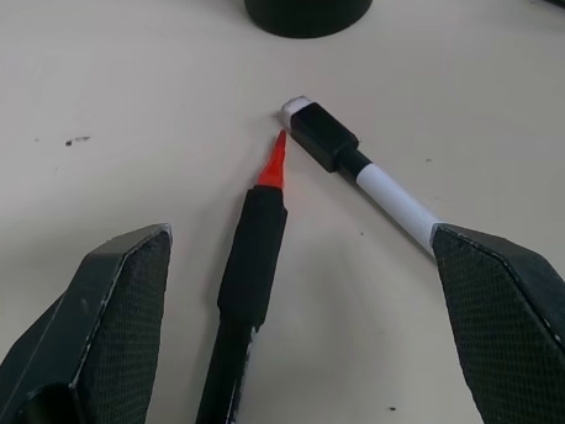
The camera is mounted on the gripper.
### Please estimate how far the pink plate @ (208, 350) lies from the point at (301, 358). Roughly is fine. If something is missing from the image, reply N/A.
N/A

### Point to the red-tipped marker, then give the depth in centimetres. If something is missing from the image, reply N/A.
(241, 307), 14 centimetres

